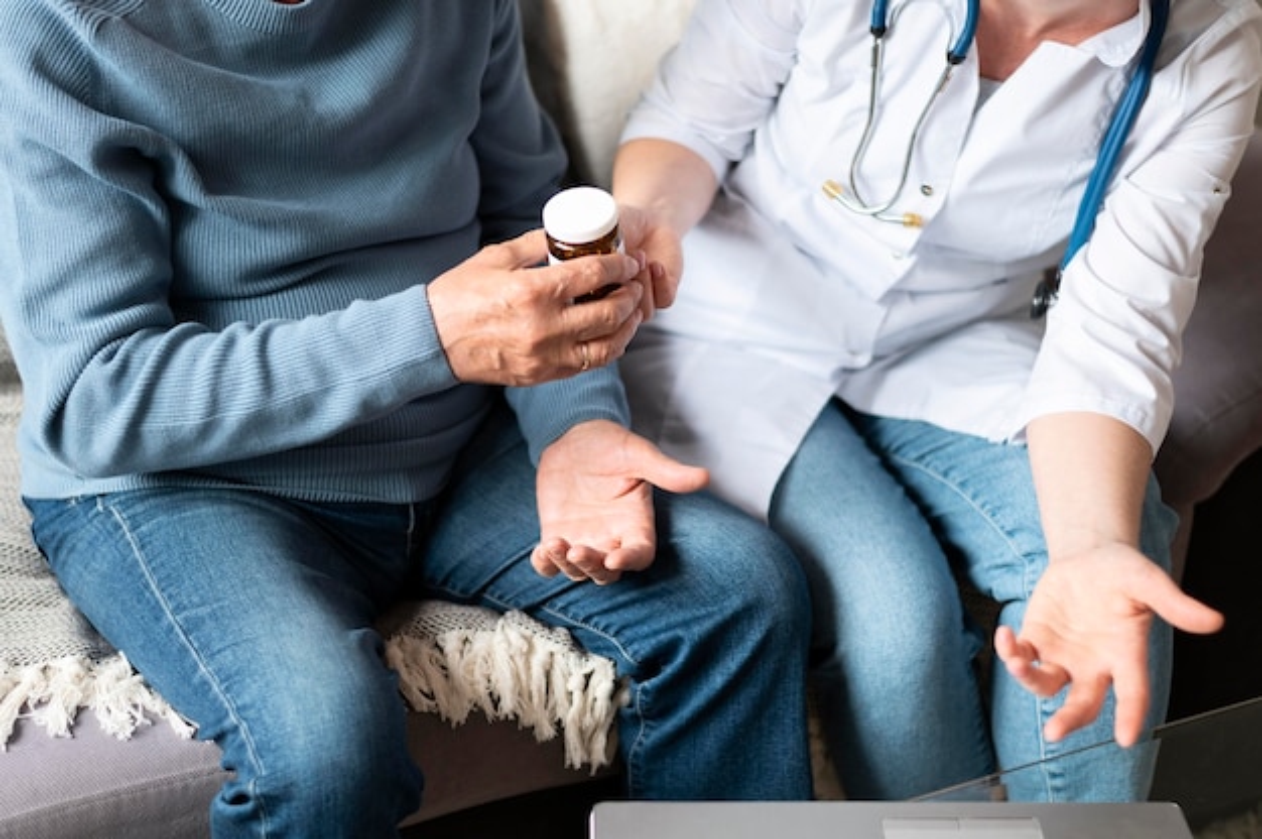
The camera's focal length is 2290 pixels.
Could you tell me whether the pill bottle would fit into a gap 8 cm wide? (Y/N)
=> Y
